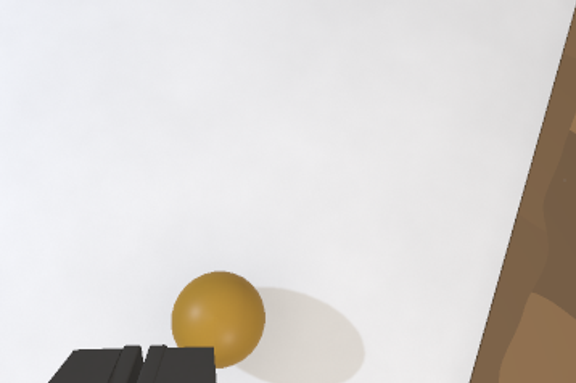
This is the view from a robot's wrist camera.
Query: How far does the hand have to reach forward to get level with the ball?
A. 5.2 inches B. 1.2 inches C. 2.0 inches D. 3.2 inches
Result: A
